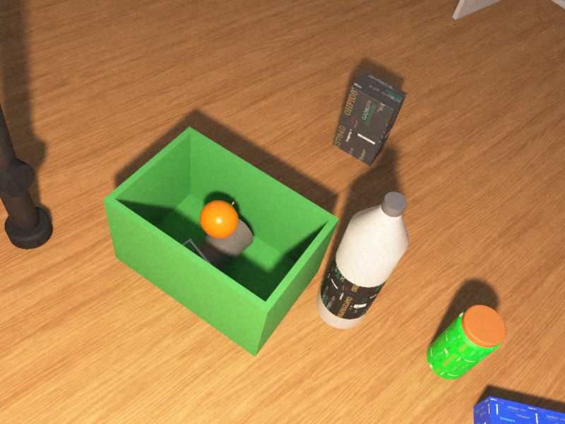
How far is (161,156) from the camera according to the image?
0.857 meters

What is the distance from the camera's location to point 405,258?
1.017 meters

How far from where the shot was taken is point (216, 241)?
2.934 feet

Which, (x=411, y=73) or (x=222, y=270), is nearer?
(x=222, y=270)

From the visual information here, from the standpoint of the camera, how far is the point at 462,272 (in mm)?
1017

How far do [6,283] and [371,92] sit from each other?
0.732 meters

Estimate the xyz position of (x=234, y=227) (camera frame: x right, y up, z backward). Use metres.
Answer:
(-0.079, -0.026, -0.868)

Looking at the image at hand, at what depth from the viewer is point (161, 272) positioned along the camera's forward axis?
2.799ft

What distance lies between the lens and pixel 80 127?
1.089 meters

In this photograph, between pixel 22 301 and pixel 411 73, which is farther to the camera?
pixel 411 73

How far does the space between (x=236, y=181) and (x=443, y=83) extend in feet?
2.312

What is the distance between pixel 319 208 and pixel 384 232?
0.522 ft

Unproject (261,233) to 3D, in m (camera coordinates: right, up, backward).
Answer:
(-0.038, -0.039, -0.975)

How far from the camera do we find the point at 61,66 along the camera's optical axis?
3.880ft

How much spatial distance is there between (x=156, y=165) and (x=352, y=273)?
1.163ft

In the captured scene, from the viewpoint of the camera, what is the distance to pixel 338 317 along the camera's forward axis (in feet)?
2.894

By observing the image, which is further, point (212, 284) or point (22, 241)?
point (22, 241)

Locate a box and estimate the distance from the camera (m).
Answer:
[368, 117], 1.055 m
